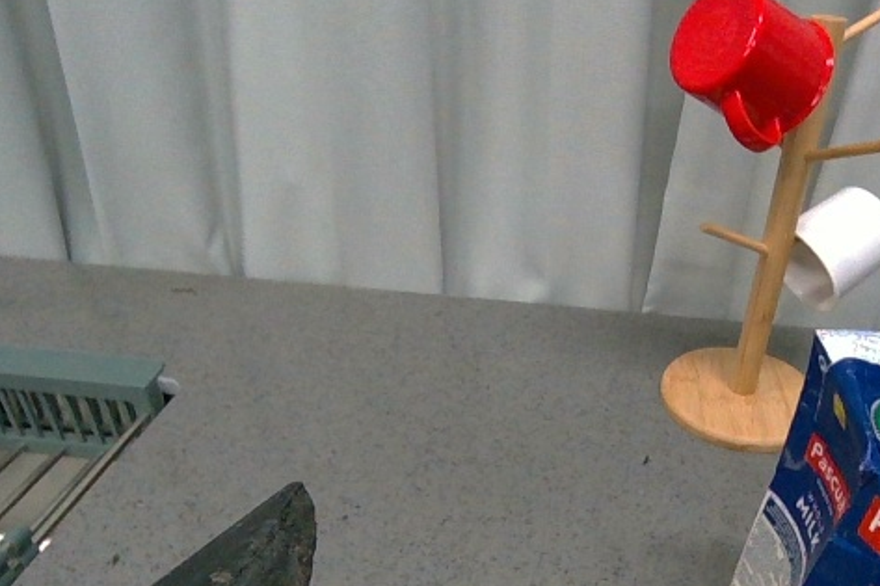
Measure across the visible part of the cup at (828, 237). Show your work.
True span ≈ 6.3 cm
Edges: (805, 212), (864, 277)
Span in pixels = √((864 - 805)² + (277 - 212)²) = 88 px
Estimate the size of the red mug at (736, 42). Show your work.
True span ≈ 9.3 cm
Edges: (695, 2), (810, 113)
Span in pixels = √((810 - 695)² + (113 - 2)²) = 160 px
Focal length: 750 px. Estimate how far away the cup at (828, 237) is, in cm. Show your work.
Depth = focal length × true span / span in pixels = 750 × 6.3 / 88 = 53.7 cm
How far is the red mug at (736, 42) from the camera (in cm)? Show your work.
Depth = focal length × true span / span in pixels = 750 × 9.3 / 160 = 43.6 cm
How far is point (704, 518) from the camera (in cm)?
49.6
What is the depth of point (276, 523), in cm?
8.6
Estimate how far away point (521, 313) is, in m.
0.710
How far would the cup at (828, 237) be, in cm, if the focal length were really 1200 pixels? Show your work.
Depth = focal length × true span / span in pixels = 1200 × 6.3 / 88 = 85.9 cm
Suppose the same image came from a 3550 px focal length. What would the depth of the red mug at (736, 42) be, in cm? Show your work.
Depth = focal length × true span / span in pixels = 3550 × 9.3 / 160 = 206.3 cm
